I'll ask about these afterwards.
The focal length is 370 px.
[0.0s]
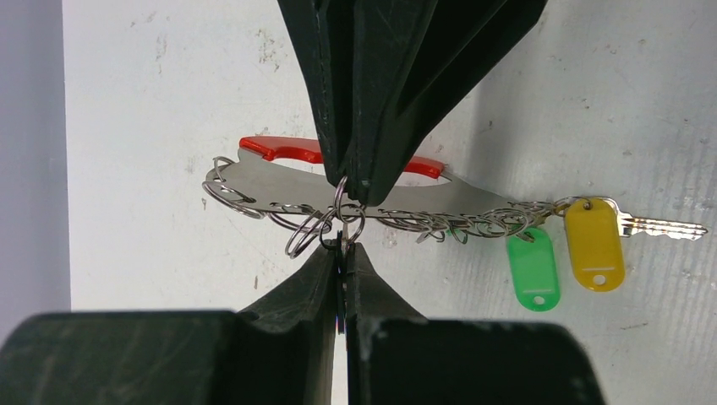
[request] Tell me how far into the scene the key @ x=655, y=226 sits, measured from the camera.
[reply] About 6.8 inches
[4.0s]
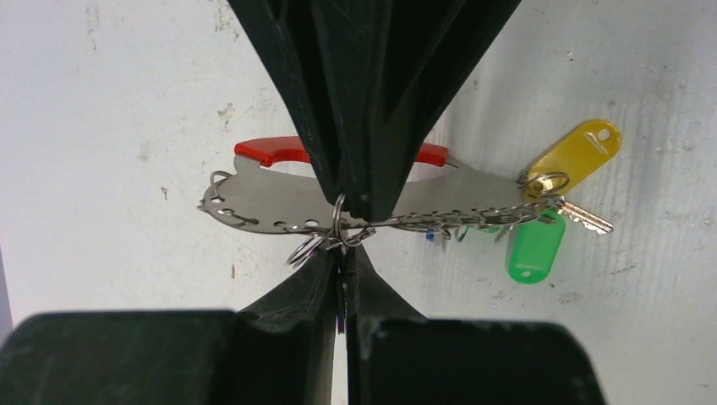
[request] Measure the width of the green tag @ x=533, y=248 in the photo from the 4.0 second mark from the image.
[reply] About 0.9 inches
